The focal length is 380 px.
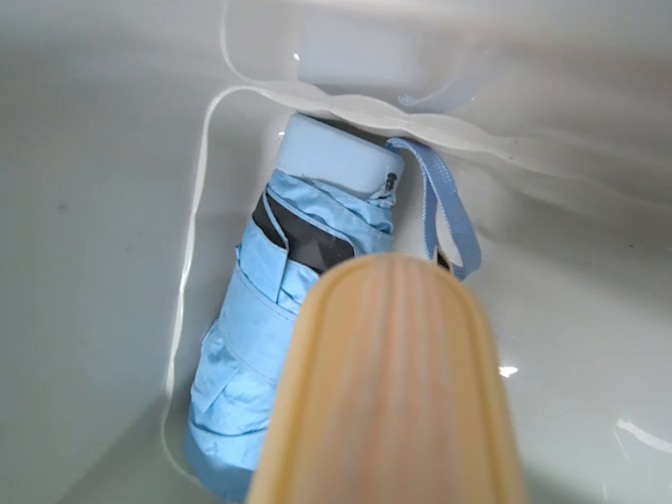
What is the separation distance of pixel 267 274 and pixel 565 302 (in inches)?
4.98

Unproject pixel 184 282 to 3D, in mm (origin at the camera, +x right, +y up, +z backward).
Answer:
(-67, -12, -180)

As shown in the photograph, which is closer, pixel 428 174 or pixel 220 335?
pixel 428 174

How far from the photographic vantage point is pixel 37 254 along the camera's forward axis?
123mm

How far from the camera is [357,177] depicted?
144mm

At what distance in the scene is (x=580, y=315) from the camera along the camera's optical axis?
0.512ft

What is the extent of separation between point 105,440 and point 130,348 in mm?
40

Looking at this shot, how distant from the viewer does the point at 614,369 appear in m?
0.16

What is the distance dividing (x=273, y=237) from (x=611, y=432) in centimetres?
16.7

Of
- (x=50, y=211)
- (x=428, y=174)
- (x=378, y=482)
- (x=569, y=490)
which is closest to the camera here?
(x=378, y=482)

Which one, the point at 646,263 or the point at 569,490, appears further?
the point at 569,490

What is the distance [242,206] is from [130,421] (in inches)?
4.07

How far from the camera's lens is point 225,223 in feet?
0.60

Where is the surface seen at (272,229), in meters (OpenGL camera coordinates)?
(-0.025, 0.009, -0.154)

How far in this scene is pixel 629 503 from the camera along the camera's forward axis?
16.5cm

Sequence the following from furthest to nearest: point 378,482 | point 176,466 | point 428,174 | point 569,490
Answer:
point 176,466 > point 569,490 > point 428,174 > point 378,482

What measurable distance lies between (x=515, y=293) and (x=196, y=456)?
161 millimetres

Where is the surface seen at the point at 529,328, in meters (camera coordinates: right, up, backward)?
(0.087, -0.032, -0.165)

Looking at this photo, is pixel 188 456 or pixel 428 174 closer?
pixel 428 174

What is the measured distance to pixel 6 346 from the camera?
0.12 m

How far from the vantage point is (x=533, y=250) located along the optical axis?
158mm

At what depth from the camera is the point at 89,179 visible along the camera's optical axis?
12.8cm

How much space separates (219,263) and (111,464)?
0.09 m
